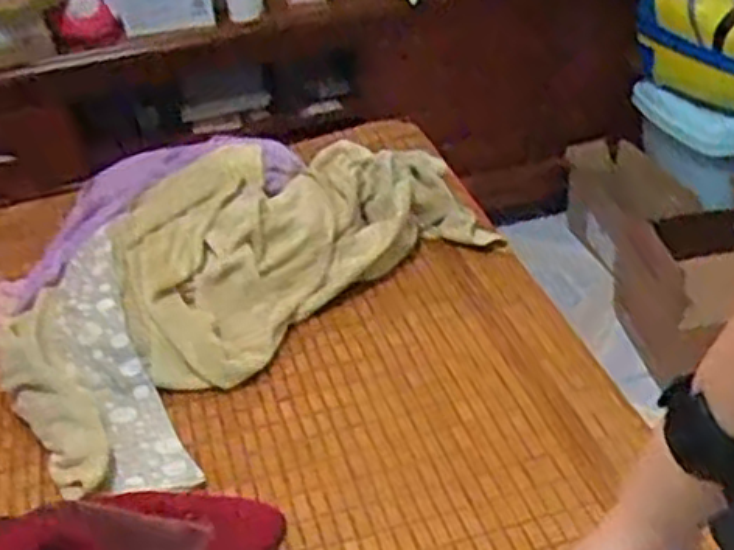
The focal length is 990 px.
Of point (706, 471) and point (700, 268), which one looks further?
point (700, 268)

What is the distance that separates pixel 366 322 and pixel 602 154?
1.080 m

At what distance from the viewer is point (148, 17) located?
166.6 cm

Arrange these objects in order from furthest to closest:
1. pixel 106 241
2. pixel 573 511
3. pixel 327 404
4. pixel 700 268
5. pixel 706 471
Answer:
1. pixel 700 268
2. pixel 106 241
3. pixel 327 404
4. pixel 573 511
5. pixel 706 471

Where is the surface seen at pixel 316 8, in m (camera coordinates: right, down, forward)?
(-0.093, -0.488, 1.818)

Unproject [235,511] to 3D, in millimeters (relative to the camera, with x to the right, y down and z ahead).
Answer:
(-107, 194, 812)

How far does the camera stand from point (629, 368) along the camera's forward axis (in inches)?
66.42

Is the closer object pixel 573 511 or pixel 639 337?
pixel 573 511

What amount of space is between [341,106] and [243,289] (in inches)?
35.32

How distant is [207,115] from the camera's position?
192.9 centimetres

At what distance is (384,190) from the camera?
117.3 cm

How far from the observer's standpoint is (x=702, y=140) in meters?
1.744

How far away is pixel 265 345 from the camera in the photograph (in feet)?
3.374

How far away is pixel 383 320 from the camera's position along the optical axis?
105.3 cm

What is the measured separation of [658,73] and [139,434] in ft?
3.964

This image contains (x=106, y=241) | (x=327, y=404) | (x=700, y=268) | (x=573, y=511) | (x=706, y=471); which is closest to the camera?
(x=706, y=471)

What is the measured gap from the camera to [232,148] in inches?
48.09

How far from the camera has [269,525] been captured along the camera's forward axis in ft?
2.646

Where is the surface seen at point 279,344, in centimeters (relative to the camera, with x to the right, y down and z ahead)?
(-9.1, 7.2, 103.1)

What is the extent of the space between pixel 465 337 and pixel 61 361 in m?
0.410

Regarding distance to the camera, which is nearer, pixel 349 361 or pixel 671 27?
pixel 349 361

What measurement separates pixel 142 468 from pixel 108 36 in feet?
3.777

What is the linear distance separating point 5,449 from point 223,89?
1068mm
